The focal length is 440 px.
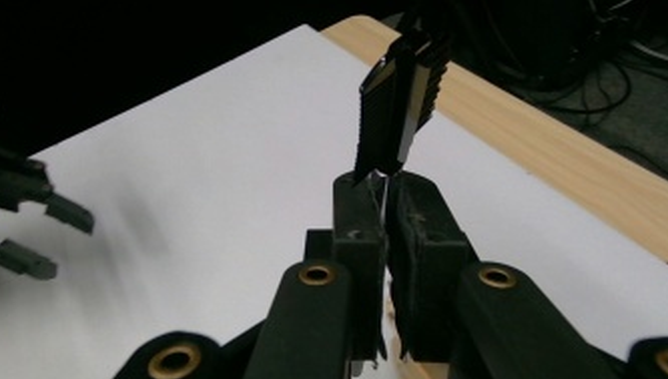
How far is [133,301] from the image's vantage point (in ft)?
1.259

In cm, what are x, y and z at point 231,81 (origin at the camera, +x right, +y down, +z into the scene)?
(-13.5, -14.4, 57.3)

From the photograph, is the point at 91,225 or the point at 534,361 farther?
the point at 91,225

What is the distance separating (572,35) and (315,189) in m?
1.284

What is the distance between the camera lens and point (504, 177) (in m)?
0.403

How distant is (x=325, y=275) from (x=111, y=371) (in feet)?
1.147

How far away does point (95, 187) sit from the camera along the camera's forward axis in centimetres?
48.4

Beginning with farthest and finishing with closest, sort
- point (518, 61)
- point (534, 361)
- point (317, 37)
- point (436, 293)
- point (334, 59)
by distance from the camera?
point (518, 61)
point (317, 37)
point (334, 59)
point (436, 293)
point (534, 361)

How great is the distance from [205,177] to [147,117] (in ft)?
0.508

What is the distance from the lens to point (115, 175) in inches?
19.36

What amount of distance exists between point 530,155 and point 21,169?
0.465m

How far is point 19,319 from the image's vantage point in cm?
39.2

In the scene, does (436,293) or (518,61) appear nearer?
(436,293)

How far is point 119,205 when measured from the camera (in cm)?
46.2

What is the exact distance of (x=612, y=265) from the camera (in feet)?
1.095

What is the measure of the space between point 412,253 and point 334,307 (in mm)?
21

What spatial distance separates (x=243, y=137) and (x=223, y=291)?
191 millimetres

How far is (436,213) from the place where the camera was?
83mm

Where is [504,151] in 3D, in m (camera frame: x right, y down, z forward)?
(0.177, -0.040, 0.451)

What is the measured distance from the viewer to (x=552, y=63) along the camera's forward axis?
1.394m

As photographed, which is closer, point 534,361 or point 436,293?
point 534,361

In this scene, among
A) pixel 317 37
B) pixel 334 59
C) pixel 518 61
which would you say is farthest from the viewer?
pixel 518 61

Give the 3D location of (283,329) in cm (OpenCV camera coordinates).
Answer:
(-0.7, 1.9, 5.9)
